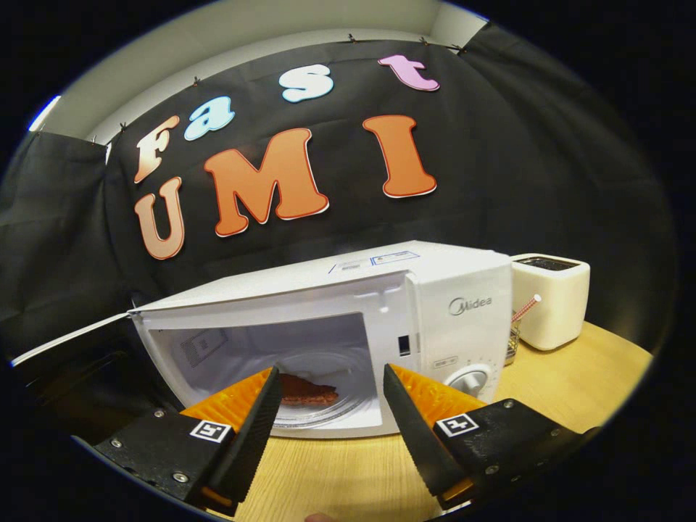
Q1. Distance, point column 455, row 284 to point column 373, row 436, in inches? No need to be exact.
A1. roughly 10 inches

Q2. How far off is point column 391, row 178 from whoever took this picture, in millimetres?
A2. roughly 565 millimetres

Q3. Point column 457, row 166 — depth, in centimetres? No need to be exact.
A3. roughly 55 centimetres

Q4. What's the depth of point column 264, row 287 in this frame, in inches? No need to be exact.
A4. roughly 8 inches

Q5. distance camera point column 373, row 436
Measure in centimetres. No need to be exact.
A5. roughly 21 centimetres

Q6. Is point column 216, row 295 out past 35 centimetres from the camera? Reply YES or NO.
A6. NO

